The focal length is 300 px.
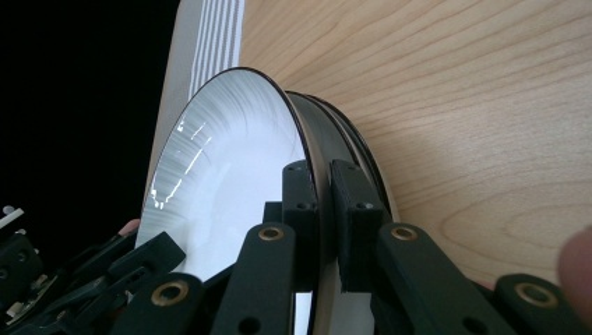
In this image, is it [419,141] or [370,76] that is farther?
[370,76]

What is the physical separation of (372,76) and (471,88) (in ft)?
0.18

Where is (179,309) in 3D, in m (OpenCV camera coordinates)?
(-0.020, 0.024, 0.052)

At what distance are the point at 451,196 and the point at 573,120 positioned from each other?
4.3cm

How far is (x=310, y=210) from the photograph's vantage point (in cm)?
7.4

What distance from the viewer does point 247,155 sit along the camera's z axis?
176 millimetres

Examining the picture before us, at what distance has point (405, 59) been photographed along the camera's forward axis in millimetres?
146

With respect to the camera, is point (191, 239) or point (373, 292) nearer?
point (373, 292)

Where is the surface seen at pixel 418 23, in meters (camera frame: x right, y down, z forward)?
(0.059, -0.069, 0.144)

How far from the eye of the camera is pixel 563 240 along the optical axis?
0.09 meters

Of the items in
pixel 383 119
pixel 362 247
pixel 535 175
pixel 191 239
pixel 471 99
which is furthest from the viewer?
pixel 191 239

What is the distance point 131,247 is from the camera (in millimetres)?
229

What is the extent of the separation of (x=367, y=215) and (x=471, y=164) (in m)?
0.07

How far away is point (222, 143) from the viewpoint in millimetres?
190

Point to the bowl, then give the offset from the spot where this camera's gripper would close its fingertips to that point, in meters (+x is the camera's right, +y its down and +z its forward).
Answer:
(224, 173), offset (-0.054, -0.002, 0.080)

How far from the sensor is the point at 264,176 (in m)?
0.17

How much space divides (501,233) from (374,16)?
0.13m

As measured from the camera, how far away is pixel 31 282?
0.21m
